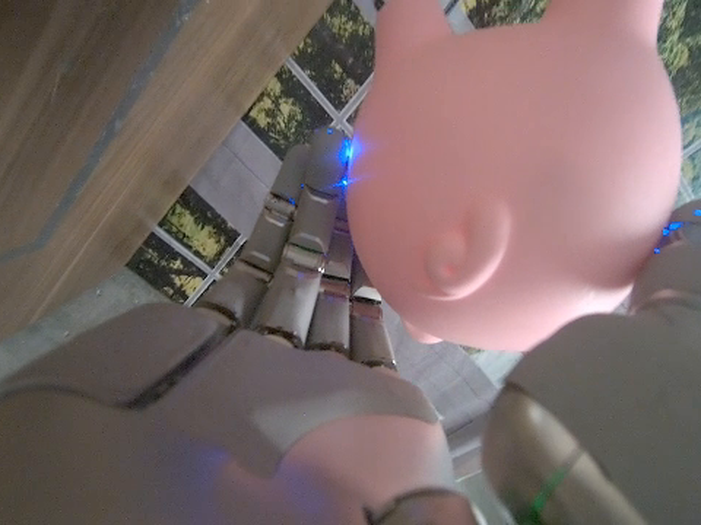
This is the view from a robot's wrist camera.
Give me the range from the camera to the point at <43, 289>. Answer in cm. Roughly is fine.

The point at <43, 289> has a depth from the camera of 42 cm.

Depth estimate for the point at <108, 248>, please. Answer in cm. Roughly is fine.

Measured from the camera, the point at <108, 248> is 49 cm away.

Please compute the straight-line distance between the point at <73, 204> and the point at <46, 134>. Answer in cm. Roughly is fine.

A string stretched from the point at <73, 204> to the point at <46, 134> would measure 11 cm.

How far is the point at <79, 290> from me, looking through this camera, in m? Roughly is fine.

The point at <79, 290> has a depth from the camera of 0.52 m.

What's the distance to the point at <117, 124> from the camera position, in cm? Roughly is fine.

The distance from the camera to the point at <117, 124> is 29 cm.

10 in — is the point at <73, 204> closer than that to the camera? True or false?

false

